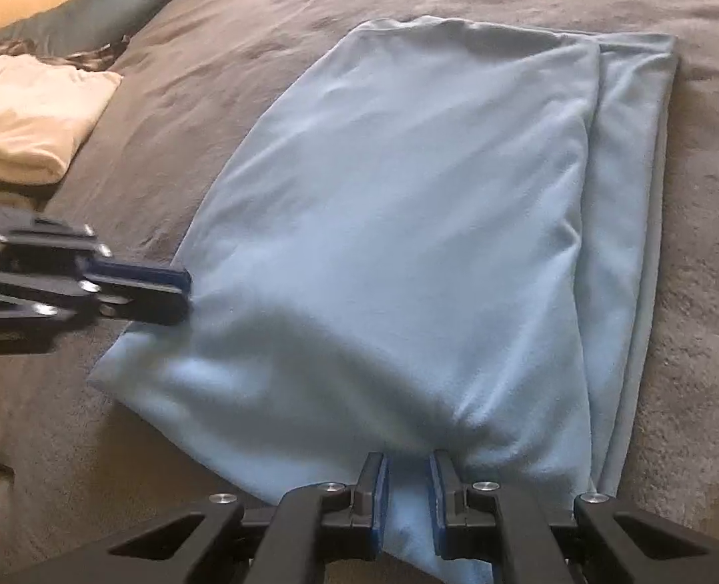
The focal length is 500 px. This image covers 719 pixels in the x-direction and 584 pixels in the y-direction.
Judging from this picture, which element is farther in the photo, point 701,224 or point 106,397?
point 106,397

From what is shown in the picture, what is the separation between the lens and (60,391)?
297 mm

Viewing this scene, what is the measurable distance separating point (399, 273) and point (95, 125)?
0.574 meters

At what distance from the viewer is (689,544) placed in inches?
2.40

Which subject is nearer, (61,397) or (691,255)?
(691,255)

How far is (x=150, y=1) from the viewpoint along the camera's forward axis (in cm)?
96.0

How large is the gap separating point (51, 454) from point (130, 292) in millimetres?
139

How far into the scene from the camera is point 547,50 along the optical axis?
0.893ft

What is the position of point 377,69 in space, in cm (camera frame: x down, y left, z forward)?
(-15.9, -0.9, 32.9)

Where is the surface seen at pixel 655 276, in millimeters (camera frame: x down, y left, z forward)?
(-9, -119, 175)

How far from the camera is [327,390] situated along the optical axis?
0.637 feet

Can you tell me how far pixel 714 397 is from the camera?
0.143m

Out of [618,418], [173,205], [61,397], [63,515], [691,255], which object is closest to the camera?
[618,418]

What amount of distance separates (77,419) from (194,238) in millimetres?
138

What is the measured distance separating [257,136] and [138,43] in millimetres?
684

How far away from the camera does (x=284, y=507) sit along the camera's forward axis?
3.42 inches

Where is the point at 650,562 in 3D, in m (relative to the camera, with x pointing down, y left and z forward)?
(0.040, -0.043, 0.057)

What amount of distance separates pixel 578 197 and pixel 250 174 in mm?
195

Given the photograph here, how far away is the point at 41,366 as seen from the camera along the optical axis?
0.323m

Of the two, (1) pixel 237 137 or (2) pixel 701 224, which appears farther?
(1) pixel 237 137

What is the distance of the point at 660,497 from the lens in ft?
0.444

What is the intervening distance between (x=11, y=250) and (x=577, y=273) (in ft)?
0.978

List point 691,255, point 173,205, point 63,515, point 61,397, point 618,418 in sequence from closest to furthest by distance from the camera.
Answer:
point 618,418 < point 691,255 < point 63,515 < point 61,397 < point 173,205
